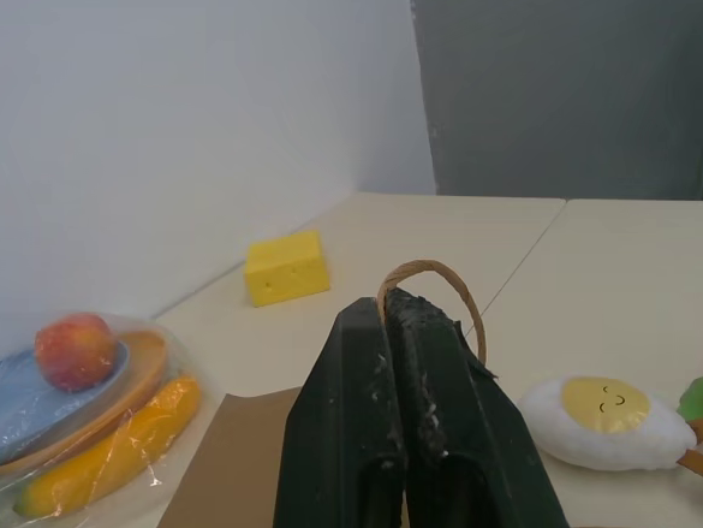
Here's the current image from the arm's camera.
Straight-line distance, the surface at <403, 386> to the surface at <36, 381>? roughly 0.434 metres
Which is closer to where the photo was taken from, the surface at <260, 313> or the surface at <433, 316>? the surface at <433, 316>
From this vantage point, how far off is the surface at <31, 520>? roughly 0.321 metres
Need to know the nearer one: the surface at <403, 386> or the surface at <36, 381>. the surface at <403, 386>
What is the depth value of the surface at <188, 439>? roughly 0.388 metres
